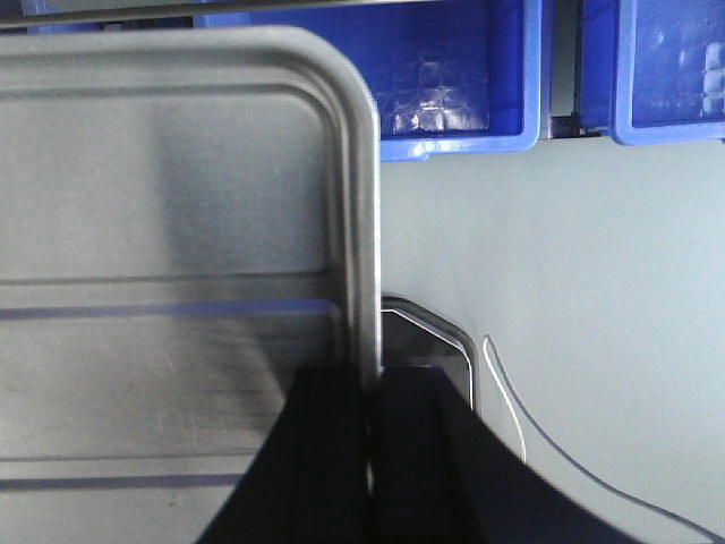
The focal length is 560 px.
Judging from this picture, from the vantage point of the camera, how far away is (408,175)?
107.0 centimetres

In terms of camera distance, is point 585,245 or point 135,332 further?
point 585,245

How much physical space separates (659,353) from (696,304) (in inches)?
3.88

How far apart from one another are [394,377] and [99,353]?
0.216 ft

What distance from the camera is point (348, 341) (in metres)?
0.12

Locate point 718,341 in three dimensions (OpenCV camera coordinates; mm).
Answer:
(586, 146, 927)

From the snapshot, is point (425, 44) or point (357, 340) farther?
point (425, 44)

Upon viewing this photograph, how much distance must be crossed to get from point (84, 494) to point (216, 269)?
0.07 metres

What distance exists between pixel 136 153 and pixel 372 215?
1.94 inches

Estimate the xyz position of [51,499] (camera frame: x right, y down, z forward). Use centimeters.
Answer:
(-7.4, 5.9, 13.6)

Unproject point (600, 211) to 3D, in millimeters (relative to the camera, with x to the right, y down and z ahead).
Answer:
(392, -68, 923)

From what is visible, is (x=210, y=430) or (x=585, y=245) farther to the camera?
(x=585, y=245)

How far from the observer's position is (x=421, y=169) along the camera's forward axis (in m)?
1.04

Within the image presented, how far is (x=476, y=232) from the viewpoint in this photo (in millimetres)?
957

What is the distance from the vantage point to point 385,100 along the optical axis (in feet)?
3.66

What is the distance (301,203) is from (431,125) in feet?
3.46

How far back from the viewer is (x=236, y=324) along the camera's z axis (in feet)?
0.40

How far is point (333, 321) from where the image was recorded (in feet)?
0.40

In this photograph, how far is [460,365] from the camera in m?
1.13

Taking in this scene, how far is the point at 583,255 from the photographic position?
93.4 centimetres

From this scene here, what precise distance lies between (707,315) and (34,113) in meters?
1.05
